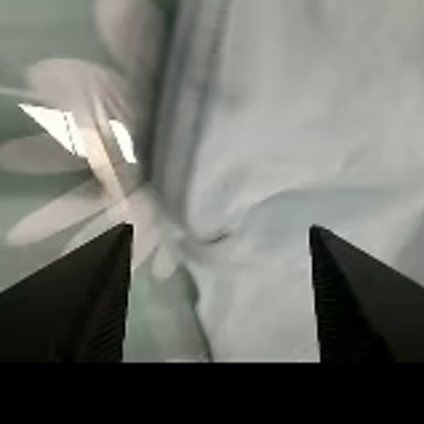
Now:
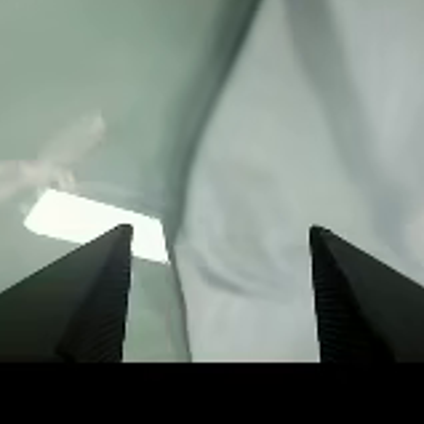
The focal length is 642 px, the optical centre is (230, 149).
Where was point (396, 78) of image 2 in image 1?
out of view
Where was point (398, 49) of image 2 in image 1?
out of view
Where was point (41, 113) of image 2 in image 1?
out of view
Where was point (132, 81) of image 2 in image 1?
out of view
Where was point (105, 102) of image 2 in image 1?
out of view
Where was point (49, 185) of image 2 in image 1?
out of view
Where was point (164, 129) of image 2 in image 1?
out of view
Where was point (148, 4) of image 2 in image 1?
out of view
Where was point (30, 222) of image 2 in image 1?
out of view
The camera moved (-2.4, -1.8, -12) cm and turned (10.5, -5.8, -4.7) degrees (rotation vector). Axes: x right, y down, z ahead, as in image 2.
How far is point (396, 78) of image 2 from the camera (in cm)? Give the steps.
In image 1: out of view, so can't triangulate
Estimated depth ≈ 26.8 cm
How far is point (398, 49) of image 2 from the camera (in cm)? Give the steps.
In image 1: out of view, so can't triangulate
Estimated depth ≈ 26.0 cm
